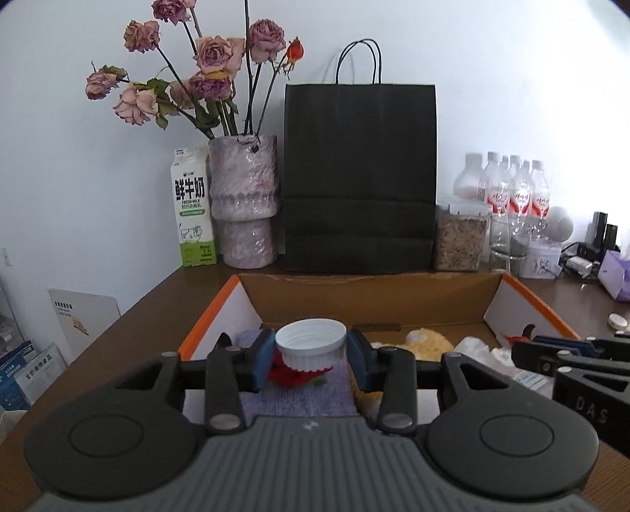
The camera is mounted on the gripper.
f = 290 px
Question: Give me the range from the camera to the surface at 494,167. I need it in centimetres. Digits only.
Answer: 49.2

Question: The surface at 523,319 and the surface at 520,417: distance? I need it in centimetres. Digits only.
Answer: 27.6

Question: what depth is the surface at 354,221 at
I need it in centimetres. Digits only.
Answer: 49.0

Question: What's the depth to the surface at 501,141? I need it in centimetres. Digits only.
Answer: 49.8

Question: Distance of the surface at 523,319 from the lens? I need it in centimetres. Digits only.
Answer: 25.6

Question: So is the surface at 520,417 further from the camera than 10cm, would you say? Write 1 for yes and 0 for no.
Answer: 0

